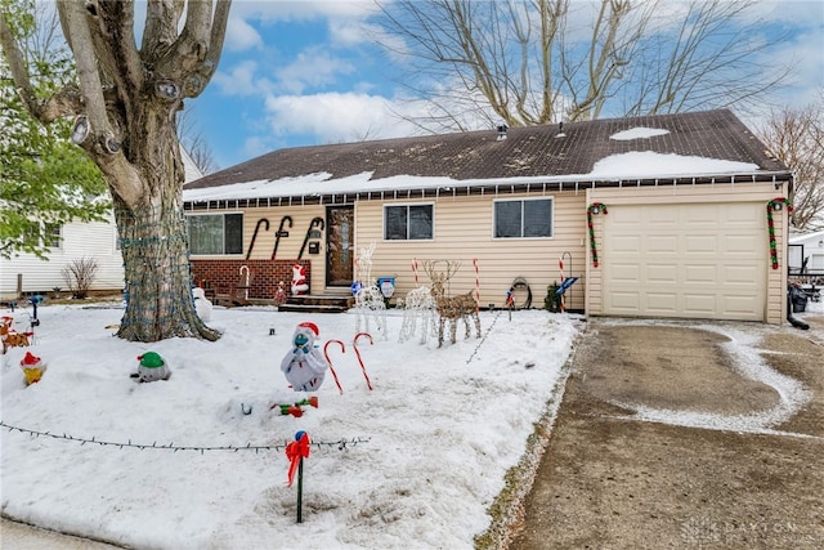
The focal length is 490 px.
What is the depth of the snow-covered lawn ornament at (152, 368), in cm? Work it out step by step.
Endpoints: (133, 374), (171, 374)
Physical size ≈ 32.3 cm
Size in pixels = 171 - 133 = 38 px
Distance from the camera = focal length · physical size / size in pixels = 490 · 32.3 / 38 = 416.5 cm
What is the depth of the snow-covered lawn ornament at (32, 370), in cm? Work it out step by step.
Endpoints: (29, 351), (29, 385)
Physical size ≈ 29.5 cm
Size in pixels = 385 - 351 = 34 px
Distance from the camera = focal length · physical size / size in pixels = 490 · 29.5 / 34 = 425.1 cm
